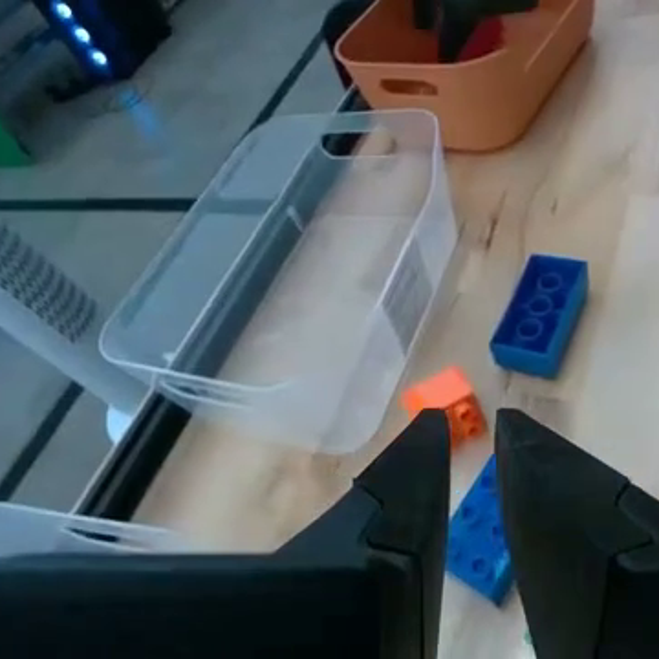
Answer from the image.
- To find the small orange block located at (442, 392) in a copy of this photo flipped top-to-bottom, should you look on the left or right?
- right
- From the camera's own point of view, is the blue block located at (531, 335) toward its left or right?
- right
